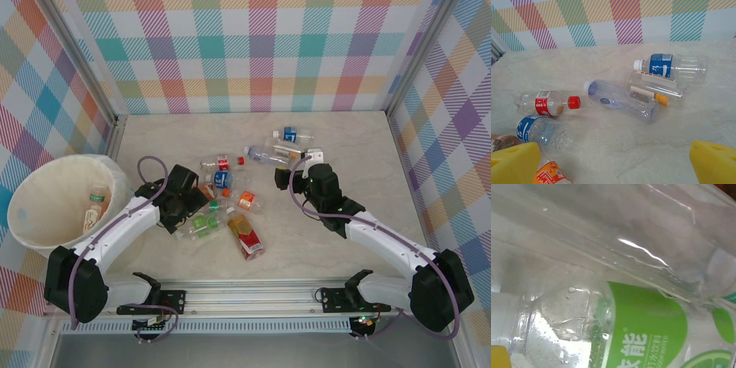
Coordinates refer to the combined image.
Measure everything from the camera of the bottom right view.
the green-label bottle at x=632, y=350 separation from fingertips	5.1 cm
